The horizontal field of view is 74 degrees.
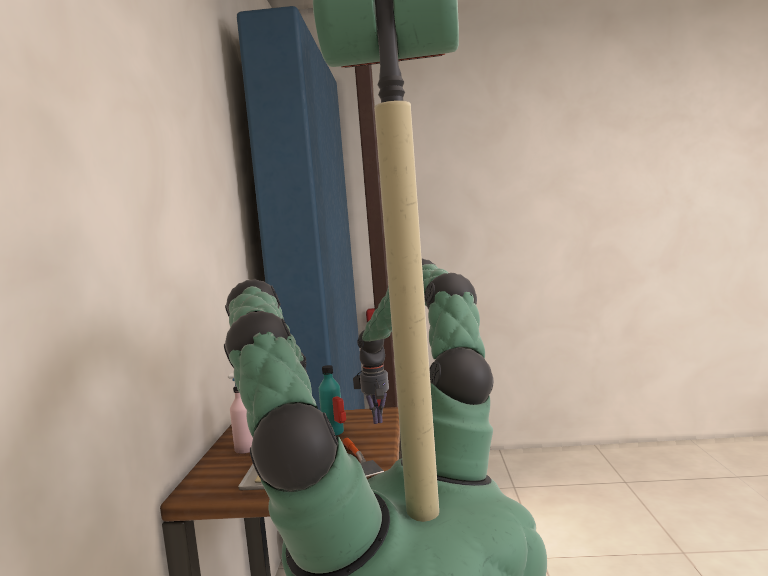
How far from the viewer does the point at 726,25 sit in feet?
9.263

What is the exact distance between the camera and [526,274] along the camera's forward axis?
10.025 ft

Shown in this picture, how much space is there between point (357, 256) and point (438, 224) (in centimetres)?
52.0

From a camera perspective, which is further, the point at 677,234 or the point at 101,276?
the point at 677,234

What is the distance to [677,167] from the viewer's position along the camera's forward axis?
2.934 m

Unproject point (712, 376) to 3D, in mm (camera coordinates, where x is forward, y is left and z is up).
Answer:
(3081, -1974, -532)

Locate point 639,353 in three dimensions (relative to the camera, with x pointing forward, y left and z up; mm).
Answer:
(3085, -1537, -394)

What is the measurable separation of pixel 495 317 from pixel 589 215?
80.6 cm

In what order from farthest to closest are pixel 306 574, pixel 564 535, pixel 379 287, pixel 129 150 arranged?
pixel 564 535
pixel 379 287
pixel 129 150
pixel 306 574

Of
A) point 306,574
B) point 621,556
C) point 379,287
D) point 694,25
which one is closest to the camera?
point 306,574

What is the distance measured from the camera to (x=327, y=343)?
209.5cm

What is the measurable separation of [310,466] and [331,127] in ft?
7.274

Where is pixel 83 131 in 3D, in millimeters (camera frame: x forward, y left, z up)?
(1098, 644, 335)

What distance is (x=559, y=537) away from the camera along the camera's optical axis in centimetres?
230.6

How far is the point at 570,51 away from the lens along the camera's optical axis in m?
2.880

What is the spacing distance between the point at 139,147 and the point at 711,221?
3010 mm

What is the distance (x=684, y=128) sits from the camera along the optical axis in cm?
290.4

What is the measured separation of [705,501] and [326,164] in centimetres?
243.6

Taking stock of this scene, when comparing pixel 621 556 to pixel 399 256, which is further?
pixel 621 556

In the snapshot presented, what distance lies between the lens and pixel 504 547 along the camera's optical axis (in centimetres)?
74.8

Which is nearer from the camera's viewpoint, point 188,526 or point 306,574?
point 306,574

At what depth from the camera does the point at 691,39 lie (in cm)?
284.1

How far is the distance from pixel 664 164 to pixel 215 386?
2.697m
